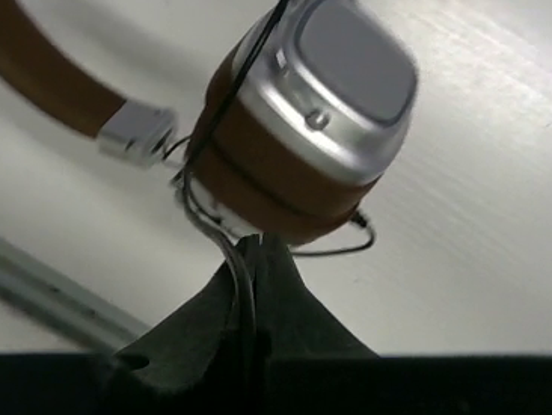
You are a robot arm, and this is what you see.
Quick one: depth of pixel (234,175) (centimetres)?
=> About 20.4 centimetres.
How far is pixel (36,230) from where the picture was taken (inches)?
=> About 14.9 inches.
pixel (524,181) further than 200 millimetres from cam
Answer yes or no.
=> yes
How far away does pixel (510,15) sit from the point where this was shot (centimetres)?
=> Pixel (510,15) sits about 36.2 centimetres away.
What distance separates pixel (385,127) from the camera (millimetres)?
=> That's 189 millimetres.
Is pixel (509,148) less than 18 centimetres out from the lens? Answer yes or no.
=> no
